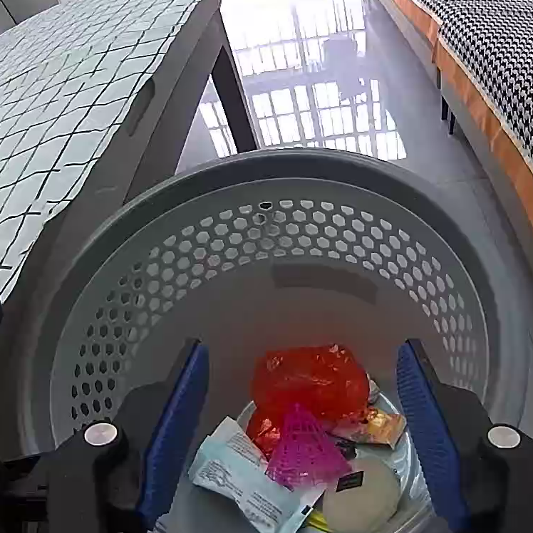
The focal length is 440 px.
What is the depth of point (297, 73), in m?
1.911
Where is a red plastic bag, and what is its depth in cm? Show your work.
Position in the image: (321, 380)
Opposite edges: (255, 410), (361, 367)
Apparent size = √((361 - 255)² + (410 - 367)²) = 114 px
Actual size ≈ 10.1 cm
Distance = focal length × actual size / apparent size = 440 × 10.1 / 114 = 39.0 cm
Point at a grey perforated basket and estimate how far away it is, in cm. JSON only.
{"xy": [250, 254], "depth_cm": 33.5}
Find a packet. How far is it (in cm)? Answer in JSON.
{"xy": [230, 467], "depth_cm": 32.7}
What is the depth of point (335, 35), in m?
2.148
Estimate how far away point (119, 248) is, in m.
0.274
